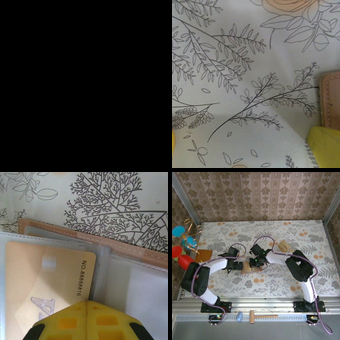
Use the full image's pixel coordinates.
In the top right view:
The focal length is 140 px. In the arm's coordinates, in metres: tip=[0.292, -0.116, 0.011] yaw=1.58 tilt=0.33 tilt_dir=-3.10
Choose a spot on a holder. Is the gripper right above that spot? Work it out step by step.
Holder: at (337, 101)
Going straight down, the gripper lands at: (242, 134)
Offset right in the picture ≈ 0.060 m
Offset up in the picture ≈ 0.023 m
Picture right, in the arm's axes = (cos(yaw), sin(yaw)) = (cos(1.58), sin(1.58)) = (-0.009, 1.000)
Picture up, in the arm's axes = (-sin(yaw), cos(yaw)) = (-1.000, -0.009)
Move = offset right × picture right + offset up × picture up = 0.060 × (-0.009, 1.000) + 0.023 × (-1.000, -0.009) = (-0.024, 0.060) m
Goal = tip + move = (0.292, -0.116) + (-0.024, 0.060) = (0.268, -0.056) m
Length of the move = √((-0.024)² + 0.060²) = 0.065 m
Lined up (within 0.02 m)? 0.065 ≥ 0.02, so no
